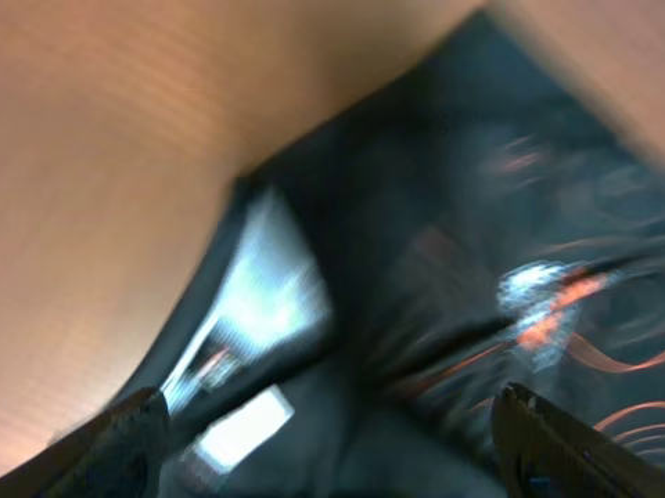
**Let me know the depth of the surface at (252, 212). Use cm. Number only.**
26.3

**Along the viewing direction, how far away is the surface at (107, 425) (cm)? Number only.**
7.4

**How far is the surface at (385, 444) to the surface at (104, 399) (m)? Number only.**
0.158

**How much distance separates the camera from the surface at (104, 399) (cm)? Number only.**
23.8

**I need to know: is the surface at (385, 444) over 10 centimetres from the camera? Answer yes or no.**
Yes

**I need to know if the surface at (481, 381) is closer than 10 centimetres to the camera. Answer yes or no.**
No

